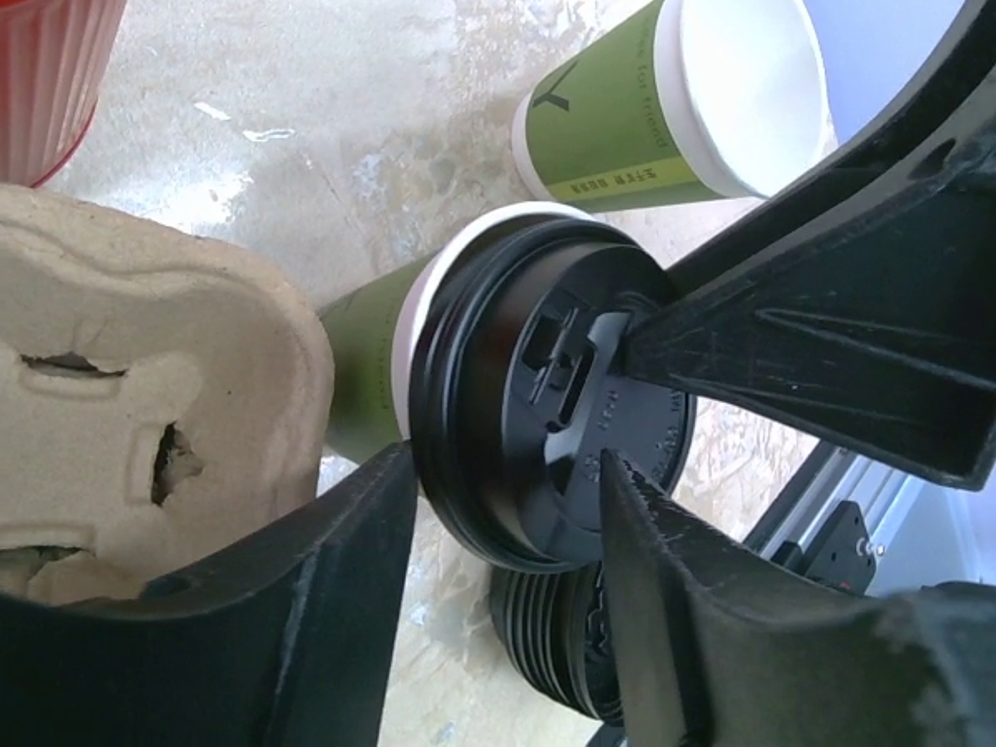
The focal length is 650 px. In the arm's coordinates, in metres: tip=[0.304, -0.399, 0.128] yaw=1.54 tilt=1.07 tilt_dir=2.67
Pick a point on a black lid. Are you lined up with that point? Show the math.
Black lid: pixel (522, 398)
Where the gripper would land if lowered vertically: (507, 460)
Offset right in the image ≈ -0.007 m, ignoring height (the point only appears right of the landing spot because of the viewpoint)
Offset up in the image ≈ 0.014 m
Image right, in the arm's axes = (cos(yaw), sin(yaw)) = (cos(1.54), sin(1.54)) = (0.031, 1.000)
Image up, in the arm's axes = (-sin(yaw), cos(yaw)) = (-1.000, 0.031)
Move = offset right · image right + offset up · image up = -0.007 · (0.031, 1.000) + 0.014 · (-1.000, 0.031) = (-0.014, -0.007) m
Target = tip + move = (0.304, -0.399) + (-0.014, -0.007) = (0.290, -0.406) m
Length of the move = √((-0.014)² + (-0.007)²) = 0.016 m
Lined up (within 0.02 m)? 0.016 < 0.02, so yes
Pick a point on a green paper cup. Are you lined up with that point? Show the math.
Green paper cup: pixel (695, 102)
Where the gripper would land if lowered vertically: (507, 460)
Offset right in the image ≈ 0.073 m
Offset up in the image ≈ 0.108 m
Image right, in the arm's axes = (cos(yaw), sin(yaw)) = (cos(1.54), sin(1.54)) = (0.031, 1.000)
Image up, in the arm's axes = (-sin(yaw), cos(yaw)) = (-1.000, 0.031)
Move = offset right · image right + offset up · image up = 0.073 · (0.031, 1.000) + 0.108 · (-1.000, 0.031) = (-0.106, 0.076) m
Target = tip + move = (0.304, -0.399) + (-0.106, 0.076) = (0.198, -0.323) m
Length of the move = √((-0.106)² + 0.076²) = 0.130 m
Lined up (within 0.02 m)? 0.130 ≥ 0.02, so no
